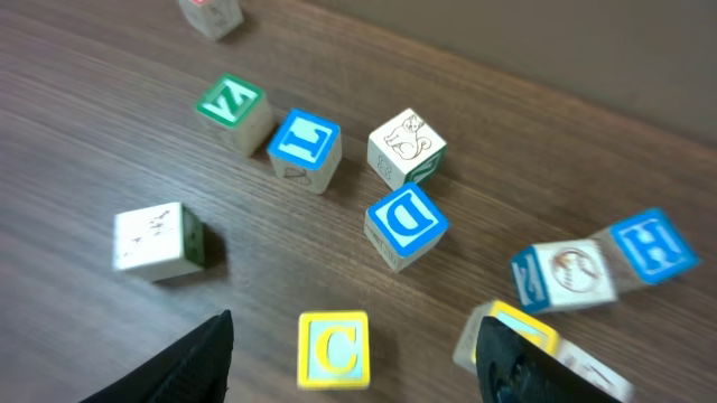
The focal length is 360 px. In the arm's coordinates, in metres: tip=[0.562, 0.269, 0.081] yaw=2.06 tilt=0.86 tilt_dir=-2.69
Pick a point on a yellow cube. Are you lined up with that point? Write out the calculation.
Yellow cube: at (334, 368)
Spot straight below the gripper: (348, 346)
Offset right in the image: about -0.006 m
Offset up in the image: about -0.009 m
Image right, in the arm's axes = (cos(yaw), sin(yaw)) = (cos(2.06), sin(2.06)) = (-0.470, 0.883)
Image up, in the arm's axes = (-sin(yaw), cos(yaw)) = (-0.883, -0.470)
Move = offset right * image right + offset up * image up = -0.006 * (-0.470, 0.883) + (-0.009) * (-0.883, -0.470) = (0.011, -0.001) m
Target = tip + move = (0.562, 0.269) + (0.011, -0.001) = (0.573, 0.268) m
Length of the move = sqrt(0.011^2 + (-0.001)^2) = 0.011 m
Lined up (within 0.02 m)? 0.011 < 0.02, so yes
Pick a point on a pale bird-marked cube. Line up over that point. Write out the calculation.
Pale bird-marked cube: at (160, 230)
Spot straight below the gripper: (348, 346)
Offset right in the image: about -0.090 m
Offset up in the image: about 0.050 m
Image right, in the arm's axes = (cos(yaw), sin(yaw)) = (cos(2.06), sin(2.06)) = (-0.470, 0.883)
Image up, in the arm's axes = (-sin(yaw), cos(yaw)) = (-0.883, -0.470)
Move = offset right * image right + offset up * image up = -0.090 * (-0.470, 0.883) + 0.050 * (-0.883, -0.470) = (-0.002, -0.103) m
Target = tip + move = (0.562, 0.269) + (-0.002, -0.103) = (0.560, 0.166) m
Length of the move = sqrt((-0.002)^2 + (-0.103)^2) = 0.103 m
Lined up before moving (within 0.02 m)? 0.103 >= 0.02, so no
